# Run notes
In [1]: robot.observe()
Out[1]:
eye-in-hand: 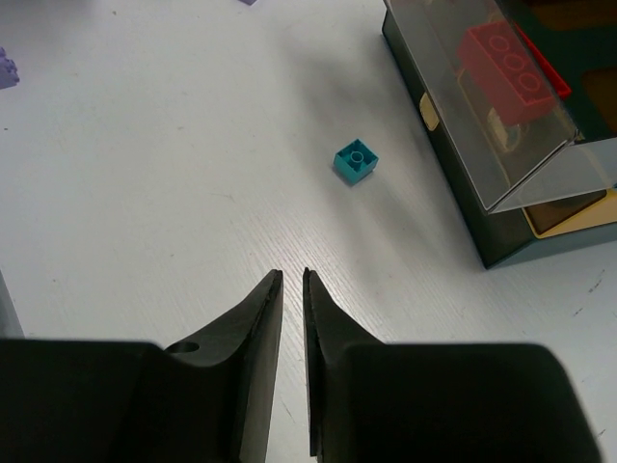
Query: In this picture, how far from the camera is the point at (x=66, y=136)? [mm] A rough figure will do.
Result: The camera sees the point at (x=66, y=136) at a depth of 389 mm.
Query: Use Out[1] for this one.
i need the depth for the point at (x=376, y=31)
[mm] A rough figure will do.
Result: The camera is separated from the point at (x=376, y=31) by 484 mm.
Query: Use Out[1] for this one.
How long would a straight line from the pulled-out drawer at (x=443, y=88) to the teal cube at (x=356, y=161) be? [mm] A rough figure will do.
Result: The estimated distance from the teal cube at (x=356, y=161) to the pulled-out drawer at (x=443, y=88) is 156 mm.
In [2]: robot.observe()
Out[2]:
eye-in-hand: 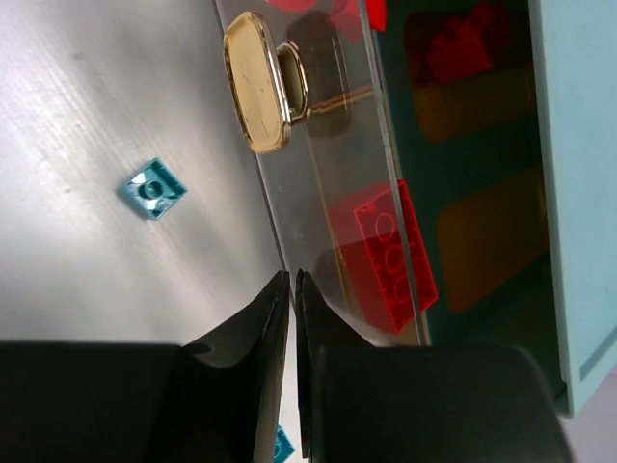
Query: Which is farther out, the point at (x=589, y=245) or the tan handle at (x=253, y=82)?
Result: For the point at (x=589, y=245) versus the tan handle at (x=253, y=82), the deeper object is the point at (x=589, y=245).
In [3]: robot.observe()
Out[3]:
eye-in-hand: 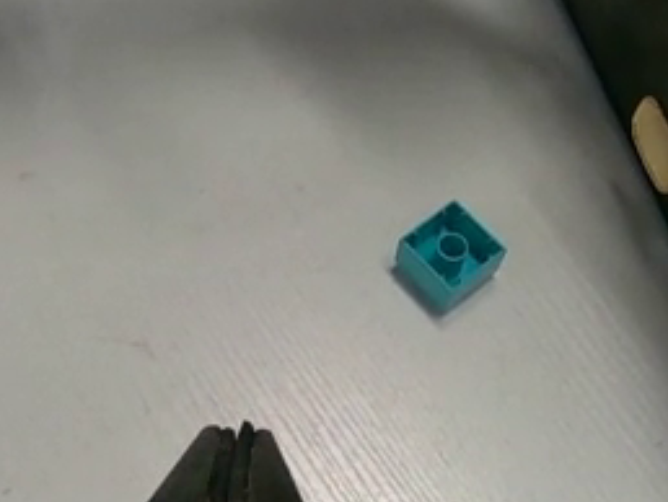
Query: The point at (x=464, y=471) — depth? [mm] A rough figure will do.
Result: The distance between the lens and the point at (x=464, y=471) is 397 mm.
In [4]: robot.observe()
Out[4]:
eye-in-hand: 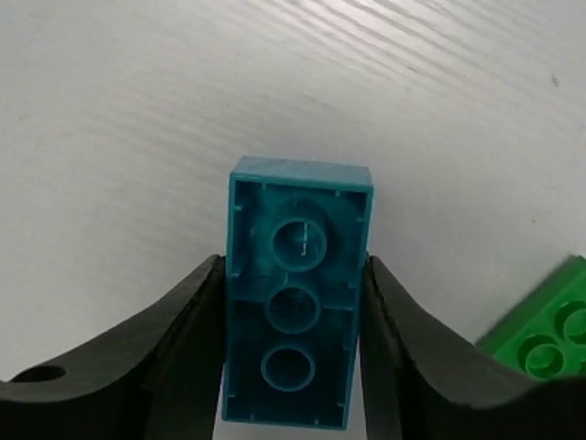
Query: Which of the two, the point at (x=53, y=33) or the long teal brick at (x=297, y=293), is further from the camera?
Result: Measured from the camera, the farther of the point at (x=53, y=33) and the long teal brick at (x=297, y=293) is the point at (x=53, y=33).
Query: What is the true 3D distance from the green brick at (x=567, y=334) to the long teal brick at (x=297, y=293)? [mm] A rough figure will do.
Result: The segment joining the green brick at (x=567, y=334) and the long teal brick at (x=297, y=293) has a length of 99 mm.
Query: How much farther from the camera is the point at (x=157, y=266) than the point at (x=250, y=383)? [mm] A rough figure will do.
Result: The range offset of the point at (x=157, y=266) beyond the point at (x=250, y=383) is 48 mm.
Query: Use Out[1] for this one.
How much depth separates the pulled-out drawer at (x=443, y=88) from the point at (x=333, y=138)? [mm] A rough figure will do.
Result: Along the optical axis, the point at (x=333, y=138) is offset behind the pulled-out drawer at (x=443, y=88) by 186 mm.
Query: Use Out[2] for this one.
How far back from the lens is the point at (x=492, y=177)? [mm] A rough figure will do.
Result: The camera sees the point at (x=492, y=177) at a depth of 253 mm.
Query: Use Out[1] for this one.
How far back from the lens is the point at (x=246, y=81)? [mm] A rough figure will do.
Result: From where the picture was taken, the point at (x=246, y=81) is about 436 mm away.
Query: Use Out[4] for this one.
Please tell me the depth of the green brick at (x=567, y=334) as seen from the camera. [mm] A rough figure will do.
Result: The green brick at (x=567, y=334) lies at roughly 182 mm from the camera.
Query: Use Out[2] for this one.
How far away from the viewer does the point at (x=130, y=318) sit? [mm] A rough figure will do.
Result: The scene depth at the point at (x=130, y=318) is 279 mm.
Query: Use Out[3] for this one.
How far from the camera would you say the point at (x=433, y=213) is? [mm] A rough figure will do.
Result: The camera sees the point at (x=433, y=213) at a depth of 425 mm.
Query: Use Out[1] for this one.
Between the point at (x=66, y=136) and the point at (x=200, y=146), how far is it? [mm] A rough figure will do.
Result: Between the point at (x=200, y=146) and the point at (x=66, y=136), the distance is 139 mm.
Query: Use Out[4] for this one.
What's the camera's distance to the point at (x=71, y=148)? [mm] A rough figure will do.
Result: The estimated depth of the point at (x=71, y=148) from the camera is 184 mm.
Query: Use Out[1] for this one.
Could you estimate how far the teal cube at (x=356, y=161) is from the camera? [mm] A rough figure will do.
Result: The scene depth at the teal cube at (x=356, y=161) is 379 mm.
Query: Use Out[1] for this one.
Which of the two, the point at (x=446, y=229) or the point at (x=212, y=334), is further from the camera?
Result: Of the point at (x=446, y=229) and the point at (x=212, y=334), the more remote from the camera is the point at (x=446, y=229).
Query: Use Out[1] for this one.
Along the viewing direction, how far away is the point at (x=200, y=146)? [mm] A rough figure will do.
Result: The camera sees the point at (x=200, y=146) at a depth of 397 mm.
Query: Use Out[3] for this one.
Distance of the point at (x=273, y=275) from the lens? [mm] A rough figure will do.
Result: The camera sees the point at (x=273, y=275) at a depth of 434 mm.
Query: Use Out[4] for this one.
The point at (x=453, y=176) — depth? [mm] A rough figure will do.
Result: By my estimate, the point at (x=453, y=176) is 180 mm from the camera.
